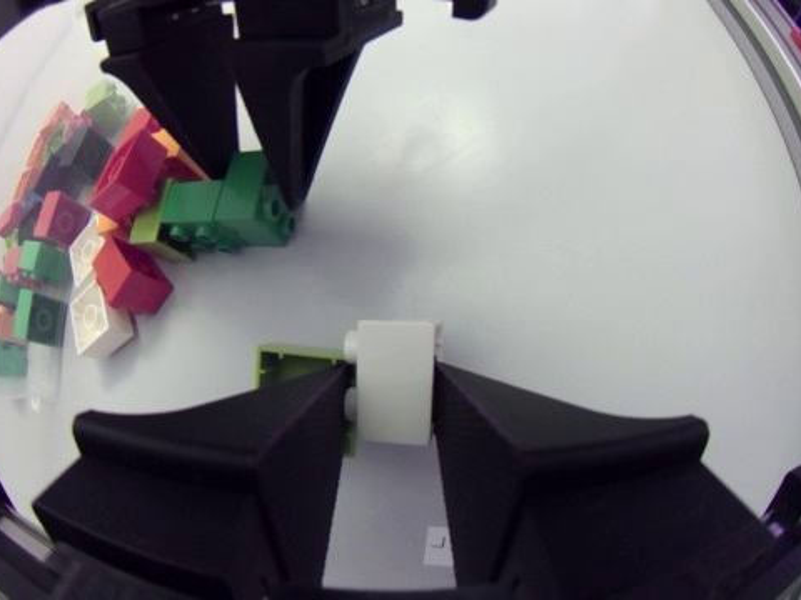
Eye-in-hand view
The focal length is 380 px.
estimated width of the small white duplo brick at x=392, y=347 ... 18mm
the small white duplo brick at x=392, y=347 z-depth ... 90mm
